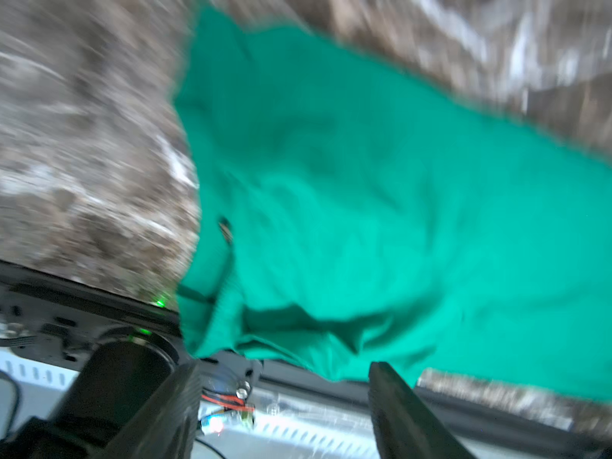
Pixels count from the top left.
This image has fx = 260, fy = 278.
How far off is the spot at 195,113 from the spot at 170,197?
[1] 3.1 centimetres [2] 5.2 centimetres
2
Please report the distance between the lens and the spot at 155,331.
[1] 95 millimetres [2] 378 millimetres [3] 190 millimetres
3
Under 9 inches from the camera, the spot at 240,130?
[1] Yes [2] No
1
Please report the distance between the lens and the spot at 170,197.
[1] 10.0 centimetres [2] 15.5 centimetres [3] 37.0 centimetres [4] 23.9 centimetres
2
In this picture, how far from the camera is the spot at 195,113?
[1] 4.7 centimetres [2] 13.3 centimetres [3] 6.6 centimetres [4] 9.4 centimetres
2
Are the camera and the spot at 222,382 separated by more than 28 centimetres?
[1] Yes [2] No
2
